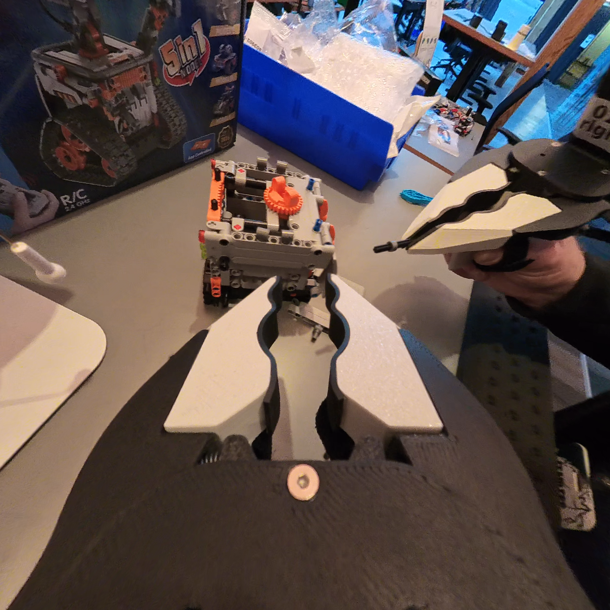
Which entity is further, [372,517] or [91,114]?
[91,114]

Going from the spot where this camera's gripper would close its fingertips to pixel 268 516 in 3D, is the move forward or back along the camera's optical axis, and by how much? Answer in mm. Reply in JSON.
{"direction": "back", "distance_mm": 107}

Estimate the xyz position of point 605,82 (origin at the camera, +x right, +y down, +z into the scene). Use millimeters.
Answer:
(191, -142, 163)

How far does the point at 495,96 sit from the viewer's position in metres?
3.67

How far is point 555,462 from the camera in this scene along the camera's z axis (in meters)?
0.23

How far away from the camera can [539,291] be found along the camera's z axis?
0.25 metres

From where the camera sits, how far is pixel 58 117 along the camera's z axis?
7.83 inches

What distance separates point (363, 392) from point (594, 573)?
270mm

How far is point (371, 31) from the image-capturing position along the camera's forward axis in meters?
0.41

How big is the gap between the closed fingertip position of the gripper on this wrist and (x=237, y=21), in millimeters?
316

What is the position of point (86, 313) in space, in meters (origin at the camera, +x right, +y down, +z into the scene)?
(-0.179, 0.007, 0.210)

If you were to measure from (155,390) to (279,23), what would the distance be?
1.828 feet

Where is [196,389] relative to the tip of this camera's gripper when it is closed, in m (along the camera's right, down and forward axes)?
(-0.031, 0.039, -0.080)

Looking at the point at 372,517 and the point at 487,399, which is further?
the point at 487,399

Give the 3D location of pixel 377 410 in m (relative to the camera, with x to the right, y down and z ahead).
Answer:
(0.019, 0.027, 0.066)

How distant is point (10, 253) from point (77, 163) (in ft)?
0.32

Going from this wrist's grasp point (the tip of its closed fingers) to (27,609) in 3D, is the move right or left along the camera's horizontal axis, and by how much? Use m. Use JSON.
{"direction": "left", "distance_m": 0.042}

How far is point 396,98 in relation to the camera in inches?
14.00

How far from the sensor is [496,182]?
0.625 feet

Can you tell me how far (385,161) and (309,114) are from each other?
0.12 metres

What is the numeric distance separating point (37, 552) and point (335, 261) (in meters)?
0.25

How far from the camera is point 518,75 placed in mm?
4597

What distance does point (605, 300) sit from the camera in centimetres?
23.4

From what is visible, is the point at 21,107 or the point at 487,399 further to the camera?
the point at 487,399

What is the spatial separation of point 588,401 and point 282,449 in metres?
0.33

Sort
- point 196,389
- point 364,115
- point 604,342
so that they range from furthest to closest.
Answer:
point 364,115 > point 604,342 > point 196,389

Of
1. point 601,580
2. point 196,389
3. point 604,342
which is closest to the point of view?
point 196,389
